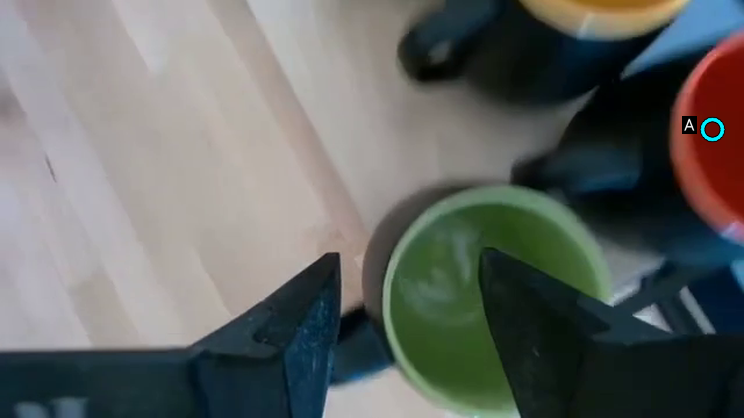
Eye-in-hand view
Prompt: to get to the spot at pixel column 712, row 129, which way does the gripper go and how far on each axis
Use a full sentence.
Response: I can touch the spot at pixel column 712, row 129 with my fingertips by moving 11.5 cm right, 3.5 cm up and 4.4 cm forward.

